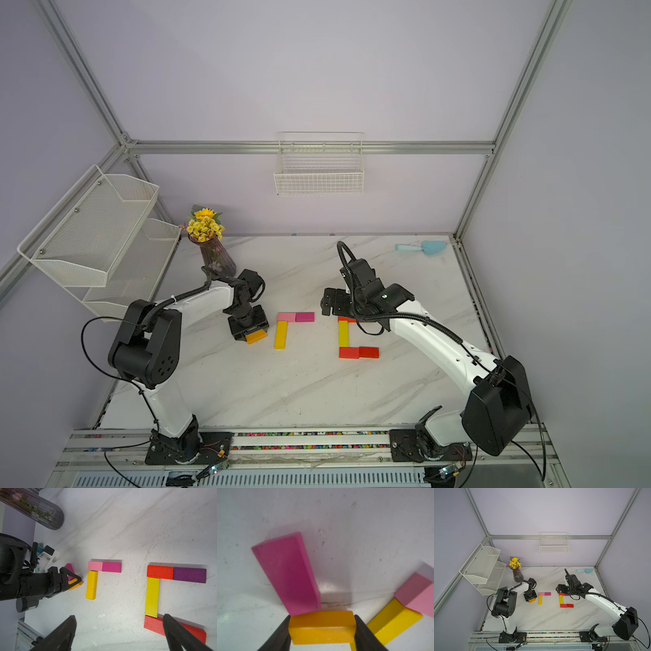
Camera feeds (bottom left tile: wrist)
Q: How wide is the yellow block at <152, 597> where the fingers would close on it?
A: Probably around 29 millimeters.
Q: Judging from the image, how far is the purple block at <189, 575> from the yellow block at <152, 597>?
A: Straight line: 95 millimeters.
